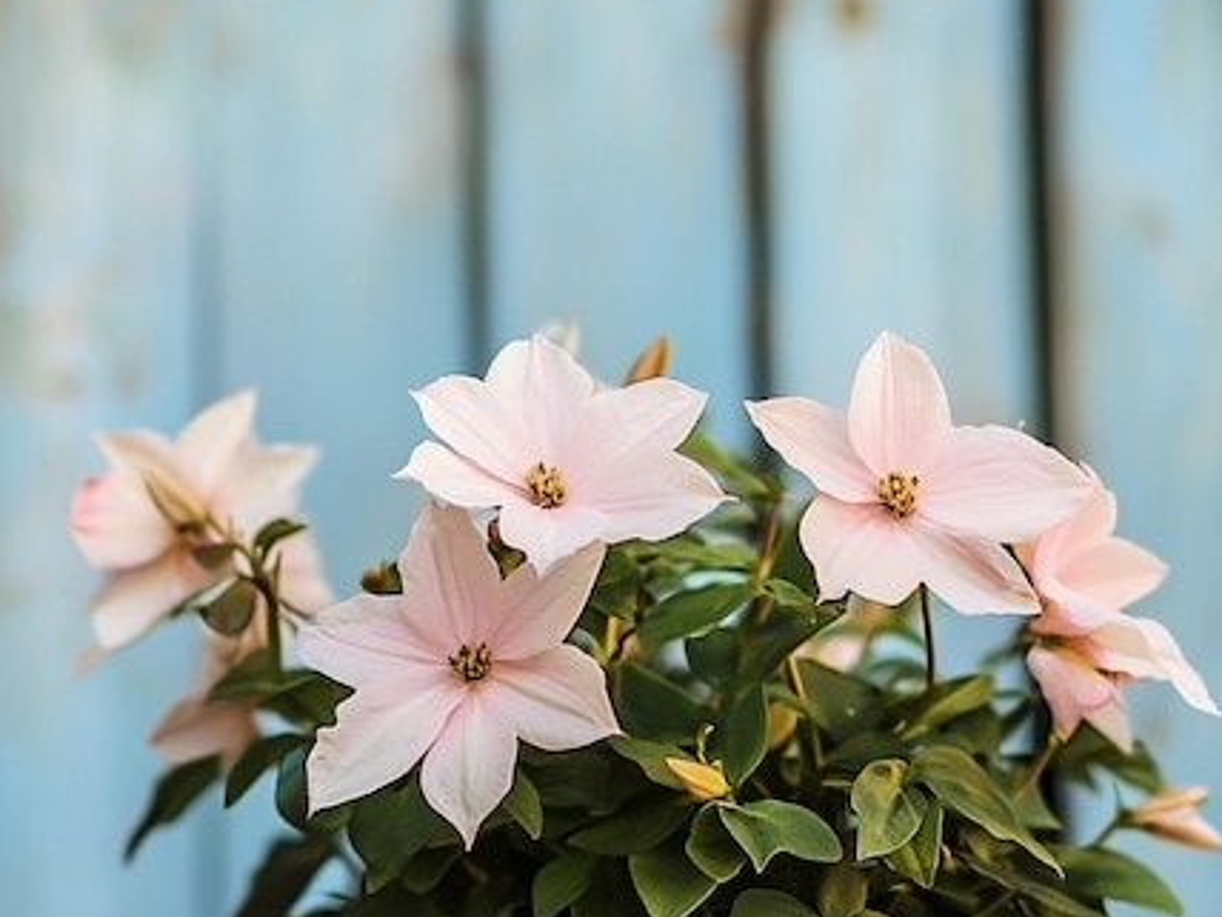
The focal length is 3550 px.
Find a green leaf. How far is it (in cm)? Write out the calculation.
Location: (975, 798)
Endpoints: (920, 752), (1057, 867)
Apparent span = √((1057 − 920)² + (867 − 752)²) = 179 px
Real span ≈ 4.5 cm
Depth = focal length × real span / apparent span = 3550 × 4.5 / 179 = 89.2 cm
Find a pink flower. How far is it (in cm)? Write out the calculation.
Location: (917, 489)
Endpoints: (749, 404), (1034, 598)
Apparent span = √((1034 − 749)² + (598 − 404)²) = 345 px
Real span ≈ 8.5 cm
Depth = focal length × real span / apparent span = 3550 × 8.5 / 345 = 87.5 cm
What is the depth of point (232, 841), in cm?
119.7
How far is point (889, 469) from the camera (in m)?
0.874
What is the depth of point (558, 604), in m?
0.864
